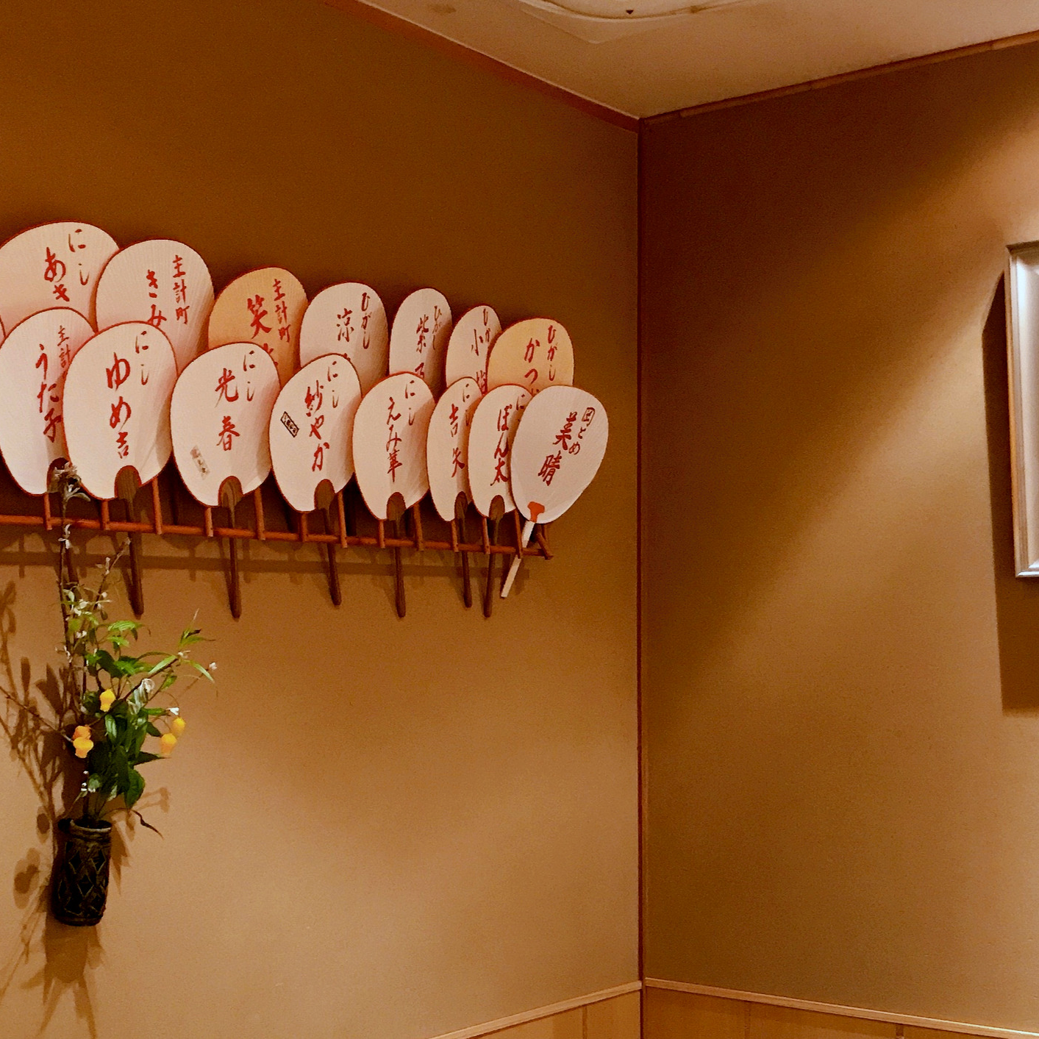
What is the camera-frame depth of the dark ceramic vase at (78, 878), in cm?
187.9
